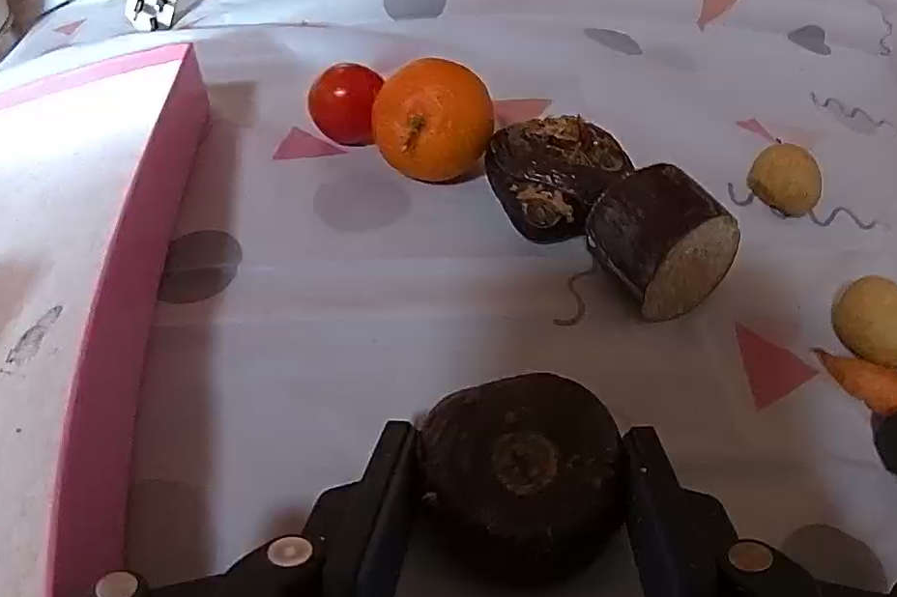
Give your best guess for how wide the orange at (433, 114) is.
[A] 0.6 cm [B] 3.8 cm [C] 1.1 cm [D] 2.1 cm

B

The orange at (433, 114) is how far from the tomato at (341, 97)?
[A] 2.8 cm [B] 2.0 cm [C] 3.9 cm [D] 1.4 cm

C

